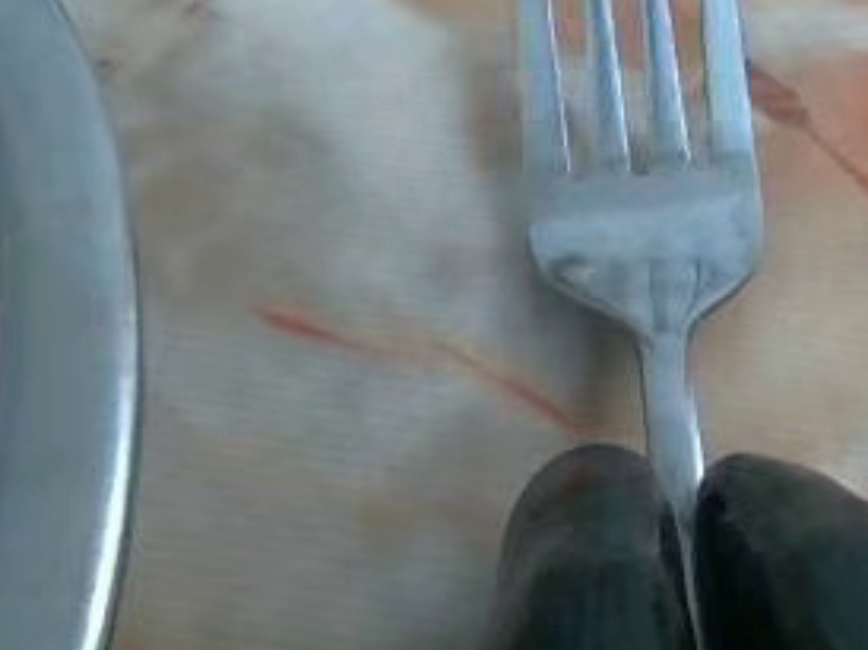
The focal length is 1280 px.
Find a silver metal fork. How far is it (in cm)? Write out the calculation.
Location: (644, 226)
Opposite edges: (528, 192), (755, 172)
Size in the image = √((755 − 528)² + (192 − 172)²) = 228 px
True size ≈ 2.3 cm
Distance = focal length × true size / size in the image = 1280 × 2.3 / 228 = 12.9 cm
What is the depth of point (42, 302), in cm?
7.7
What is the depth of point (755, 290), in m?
0.128
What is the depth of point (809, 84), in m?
0.146
